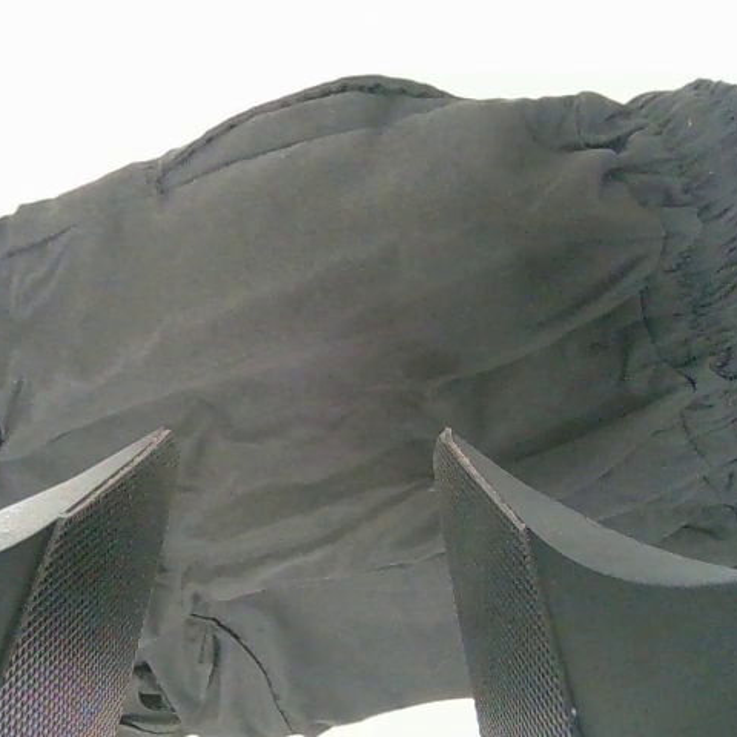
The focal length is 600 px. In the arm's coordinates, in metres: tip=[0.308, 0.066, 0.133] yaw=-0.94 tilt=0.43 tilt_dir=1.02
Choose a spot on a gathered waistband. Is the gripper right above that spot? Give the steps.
Gathered waistband: pixel (728, 292)
Going straight down, the gripper lands at: (353, 314)
Error right in the image ≈ 0.129 m
Error up in the image ≈ 0.015 m
Image right, in the arm's axes = (cos(yaw), sin(yaw)) = (cos(-0.94), sin(-0.94)) = (0.590, -0.808)
Image up, in the arm's axes = (-sin(yaw), cos(yaw)) = (0.808, 0.590)
Move = error right × image right + error up × image up = 0.129 × (0.590, -0.808) + 0.015 × (0.808, 0.590) = (0.088, -0.095) m
New position = tip + move = (0.308, 0.066) + (0.088, -0.095) = (0.396, -0.029) m
Length of the move = √(0.088² + (-0.095)²) = 0.129 m
Lined up (within 0.02 m)? 0.129 ≥ 0.02, so no
